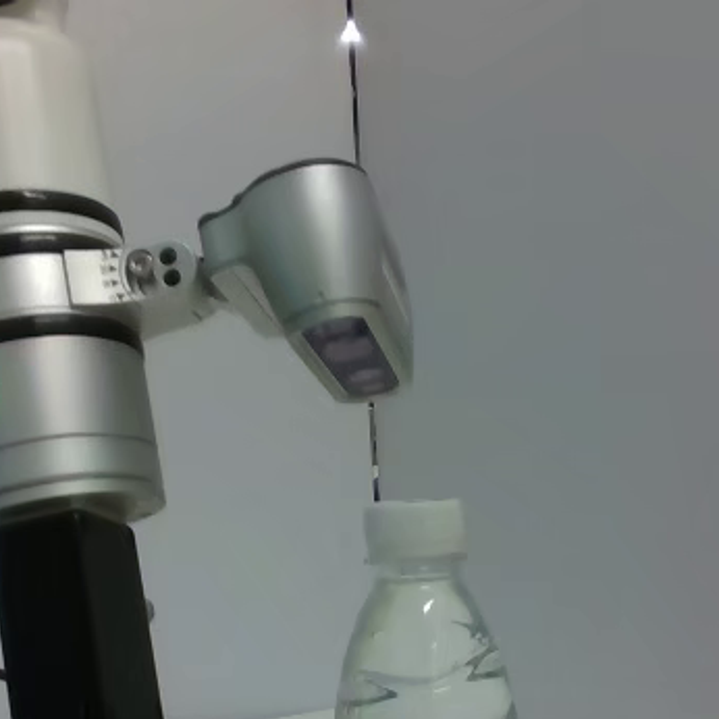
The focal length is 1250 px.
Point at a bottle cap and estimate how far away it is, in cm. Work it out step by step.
Position in the image: (406, 530)
Edges: (366, 532), (464, 529)
Apparent span = sqrt((464 - 366)^2 + (532 - 529)^2) = 98 px
True span: about 3.1 cm
Distance = focal length * true span / apparent span = 1250 * 3.1 / 98 = 39.5 cm
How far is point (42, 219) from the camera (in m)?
0.34
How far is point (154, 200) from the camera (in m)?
0.89
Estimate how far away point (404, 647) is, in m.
0.39
